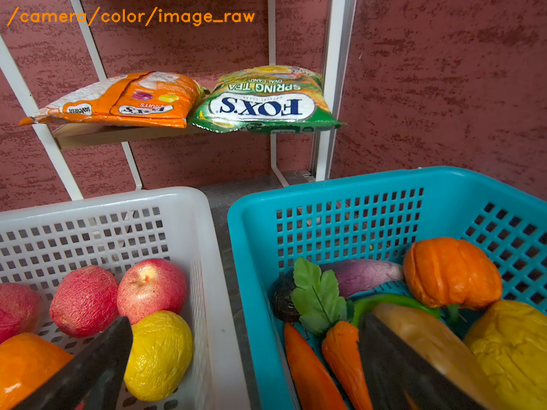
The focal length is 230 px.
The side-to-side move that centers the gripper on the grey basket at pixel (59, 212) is 17.5 cm left.
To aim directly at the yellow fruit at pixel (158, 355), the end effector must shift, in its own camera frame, down.
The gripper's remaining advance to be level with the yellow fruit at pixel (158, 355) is 3.6 cm.
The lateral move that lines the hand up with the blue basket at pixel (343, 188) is 10.4 cm right.
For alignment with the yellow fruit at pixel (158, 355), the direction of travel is left.
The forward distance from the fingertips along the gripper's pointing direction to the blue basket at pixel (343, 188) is 14.8 cm.
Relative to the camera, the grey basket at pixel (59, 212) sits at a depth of 22.3 cm.
